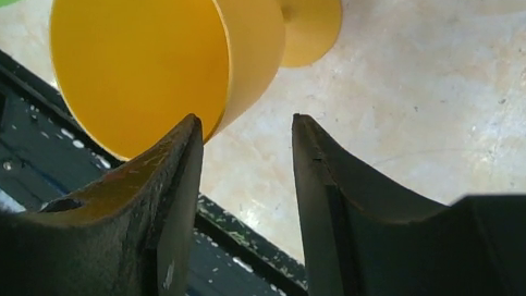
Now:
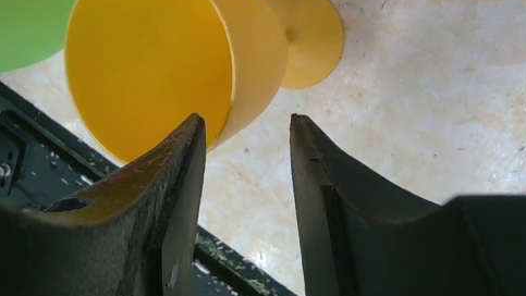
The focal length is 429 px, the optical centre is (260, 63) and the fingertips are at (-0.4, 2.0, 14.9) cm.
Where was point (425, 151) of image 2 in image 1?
[406, 104]
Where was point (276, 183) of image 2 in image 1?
[256, 136]
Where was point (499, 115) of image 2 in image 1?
[482, 68]
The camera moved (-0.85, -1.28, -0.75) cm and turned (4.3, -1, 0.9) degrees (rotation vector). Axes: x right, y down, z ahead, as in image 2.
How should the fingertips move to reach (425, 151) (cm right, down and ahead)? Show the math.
In image 1: (406, 104)
Lens distortion: small, but there's too little parallax to triangulate reliably
Depth ≈ 28.4 cm
Right of the camera = (x − centre x) × depth ÷ focal length = (425 − 260) × 28.4 ÷ 429 = 10.9 cm
Down from the camera = (y − centre y) × depth ÷ focal length = (151 − 63) × 28.4 ÷ 429 = 5.8 cm
From the fingertips = (right, down, depth) − fingertips = (10.9, 5.8, 28.4) − (-0.4, 2.0, 14.9) = (11.3, 3.8, 13.5) cm
Would the fingertips close on that exact spot? no
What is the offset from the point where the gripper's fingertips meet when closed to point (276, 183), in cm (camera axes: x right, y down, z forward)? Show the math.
In image 1: (256, 136)
Lens distortion: small, but there's too little parallax to triangulate reliably
Depth ≈ 33.1 cm
Right of the camera = (x − centre x) × depth ÷ focal length = (276 − 260) × 33.1 ÷ 429 = 1.2 cm
Down from the camera = (y − centre y) × depth ÷ focal length = (183 − 63) × 33.1 ÷ 429 = 9.3 cm
From the fingertips = (right, down, depth) − fingertips = (1.2, 9.3, 33.1) − (-0.4, 2.0, 14.9) = (1.6, 7.3, 18.2) cm
Would the fingertips close on that exact spot? no
